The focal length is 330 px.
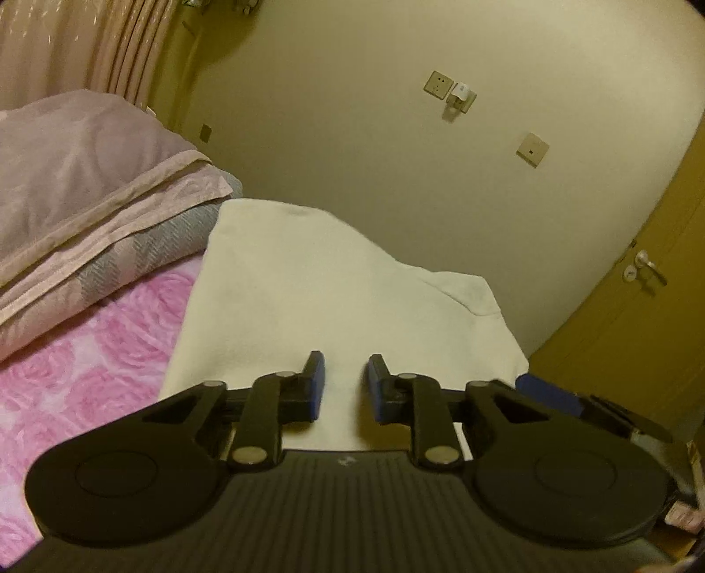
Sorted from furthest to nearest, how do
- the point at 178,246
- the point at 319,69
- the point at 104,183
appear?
the point at 319,69
the point at 178,246
the point at 104,183

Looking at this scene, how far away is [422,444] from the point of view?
0.206 ft

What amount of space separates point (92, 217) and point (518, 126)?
1373 mm

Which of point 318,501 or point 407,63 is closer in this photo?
point 318,501

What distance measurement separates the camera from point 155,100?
4.098 ft

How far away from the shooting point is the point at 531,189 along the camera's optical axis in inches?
45.31

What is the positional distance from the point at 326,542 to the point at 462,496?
0.083 feet

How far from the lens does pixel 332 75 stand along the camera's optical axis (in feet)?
4.334

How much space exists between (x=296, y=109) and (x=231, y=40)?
59.2 centimetres

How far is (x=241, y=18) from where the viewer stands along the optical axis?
125.2 cm

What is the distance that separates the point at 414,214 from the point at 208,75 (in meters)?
1.344

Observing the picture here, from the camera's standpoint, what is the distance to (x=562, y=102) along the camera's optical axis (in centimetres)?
95.5

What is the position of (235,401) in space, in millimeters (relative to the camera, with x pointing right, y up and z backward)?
(-33, -35, -86)

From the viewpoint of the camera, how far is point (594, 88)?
0.855 meters

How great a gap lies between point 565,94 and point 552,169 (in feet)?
1.088

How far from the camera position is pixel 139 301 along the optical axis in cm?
41.5

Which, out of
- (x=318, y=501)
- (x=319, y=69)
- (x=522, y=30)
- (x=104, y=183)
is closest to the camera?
(x=318, y=501)

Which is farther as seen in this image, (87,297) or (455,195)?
(455,195)

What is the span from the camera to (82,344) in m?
0.317

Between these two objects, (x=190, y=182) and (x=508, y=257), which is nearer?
(x=190, y=182)

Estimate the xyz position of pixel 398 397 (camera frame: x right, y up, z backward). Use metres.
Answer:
(0.016, -0.037, -0.098)

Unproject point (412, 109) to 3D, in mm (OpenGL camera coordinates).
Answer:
(268, 725, -1252)

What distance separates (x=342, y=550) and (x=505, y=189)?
139.4cm
